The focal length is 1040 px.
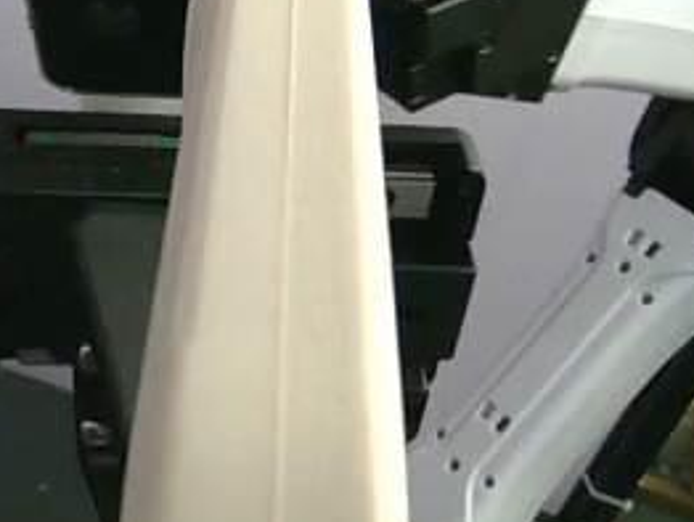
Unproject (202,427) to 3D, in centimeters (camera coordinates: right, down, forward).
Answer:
(-0.9, 1.0, 6.4)

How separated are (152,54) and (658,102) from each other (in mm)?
377

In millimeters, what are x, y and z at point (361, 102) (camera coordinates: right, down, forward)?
(1, -13, 85)

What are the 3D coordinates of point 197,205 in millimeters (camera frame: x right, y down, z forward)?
(-11, -4, 76)

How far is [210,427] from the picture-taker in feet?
0.211

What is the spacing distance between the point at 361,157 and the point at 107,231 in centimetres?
10.3

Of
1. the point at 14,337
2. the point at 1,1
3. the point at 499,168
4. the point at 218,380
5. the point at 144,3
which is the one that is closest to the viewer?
the point at 218,380

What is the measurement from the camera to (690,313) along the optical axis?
0.476 meters

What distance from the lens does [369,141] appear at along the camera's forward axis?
82 mm

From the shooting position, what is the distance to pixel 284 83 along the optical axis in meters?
0.084

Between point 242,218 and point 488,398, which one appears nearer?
point 242,218

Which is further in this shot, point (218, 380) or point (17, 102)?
point (17, 102)

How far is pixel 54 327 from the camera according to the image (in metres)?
0.203

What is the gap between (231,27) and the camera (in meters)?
0.088

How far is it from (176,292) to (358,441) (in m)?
0.017

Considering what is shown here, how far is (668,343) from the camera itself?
0.482 m

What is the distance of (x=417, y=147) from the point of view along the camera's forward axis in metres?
0.204

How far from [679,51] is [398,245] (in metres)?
0.195

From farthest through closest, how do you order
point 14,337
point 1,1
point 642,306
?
point 1,1, point 642,306, point 14,337

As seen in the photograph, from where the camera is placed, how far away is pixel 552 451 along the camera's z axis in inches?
19.31

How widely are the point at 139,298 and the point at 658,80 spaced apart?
10.00 inches

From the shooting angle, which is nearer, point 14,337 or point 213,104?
point 213,104
